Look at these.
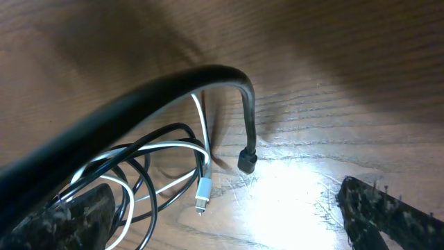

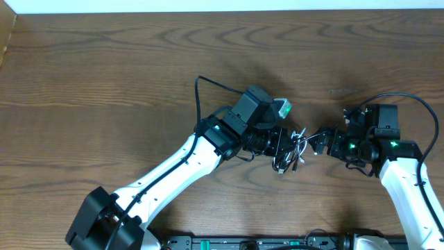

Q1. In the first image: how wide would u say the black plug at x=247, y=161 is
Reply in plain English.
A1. 0.5 inches wide.

